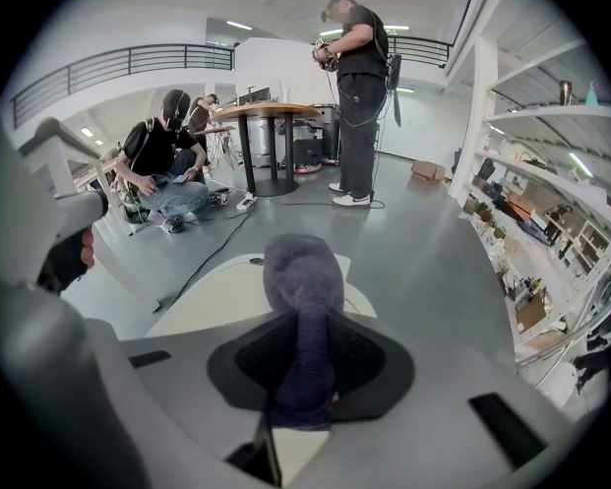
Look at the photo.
[INFO] farther from viewpoint the point at (382, 150) vs the point at (375, 292): point at (382, 150)
[INFO] estimated 3D distance, the point at (443, 204) to the point at (219, 128) (m): 3.37
[INFO] distance from camera to the point at (389, 286) (m): 0.60
[INFO] farther object (the point at (443, 204) | the point at (219, 128)): point at (219, 128)
[INFO] depth to the point at (409, 321) (m): 0.47
[INFO] Euclidean the point at (409, 321)–the point at (389, 286) (m): 0.17
[INFO] dist the point at (260, 179) to the point at (375, 292) (m): 1.79
[INFO] the point at (260, 179) distance from viewpoint (m): 1.75
